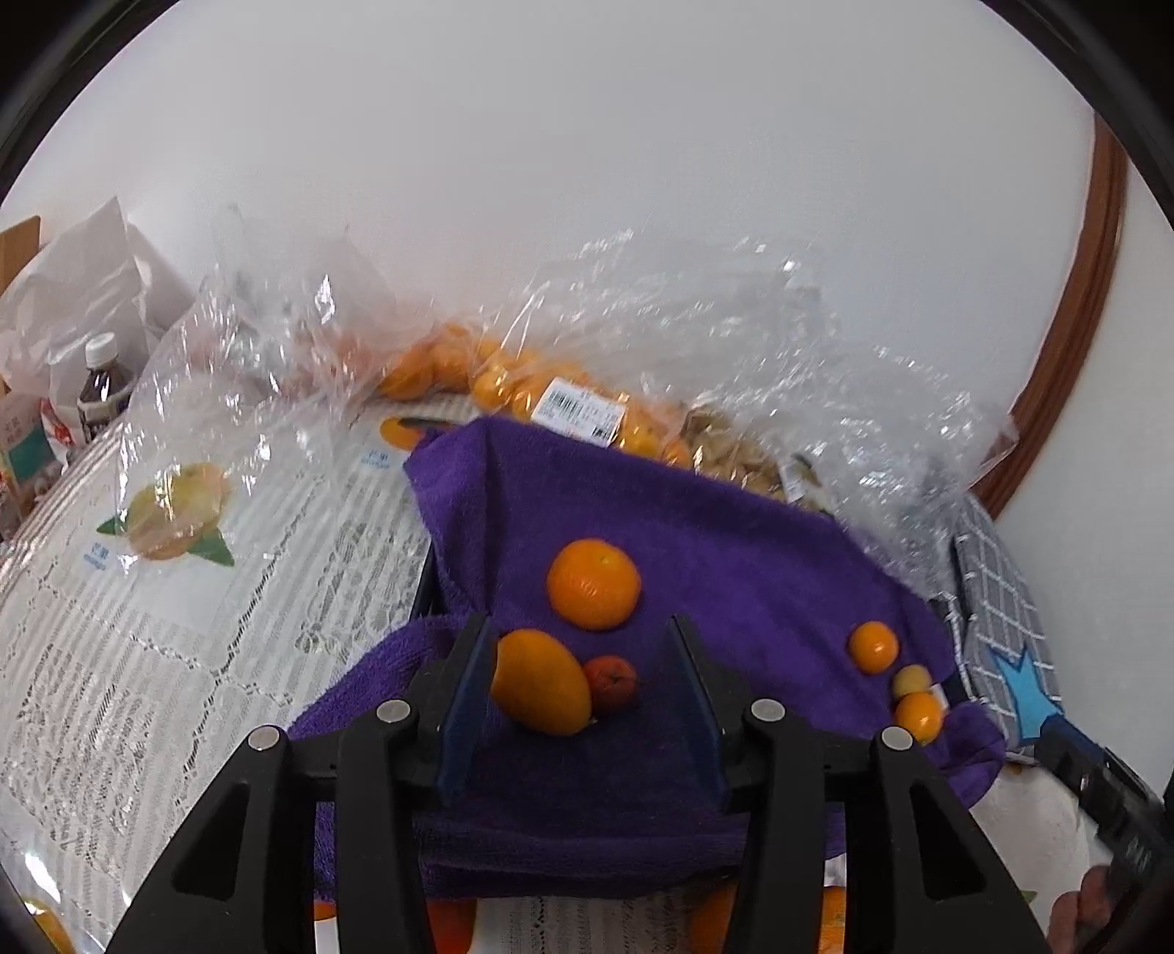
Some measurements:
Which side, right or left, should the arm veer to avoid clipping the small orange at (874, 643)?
left
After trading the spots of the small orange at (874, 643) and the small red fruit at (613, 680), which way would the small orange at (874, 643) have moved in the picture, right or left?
left
